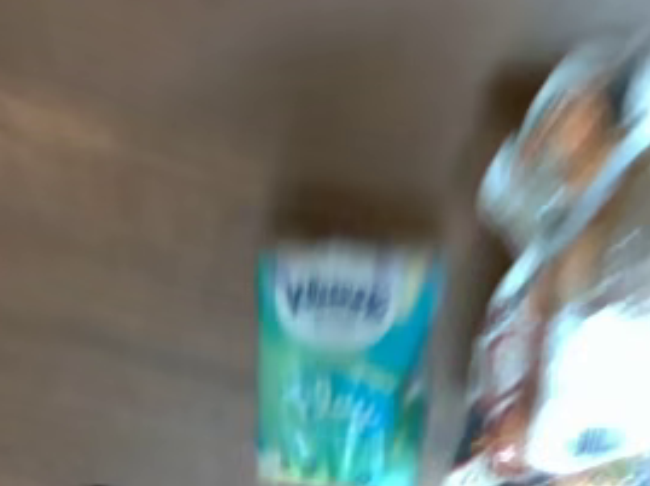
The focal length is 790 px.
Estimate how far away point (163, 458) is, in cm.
27.4
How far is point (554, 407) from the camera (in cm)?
21.7
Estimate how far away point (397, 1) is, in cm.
22.4
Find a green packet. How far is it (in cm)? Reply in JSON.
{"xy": [349, 293], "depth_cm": 22.2}
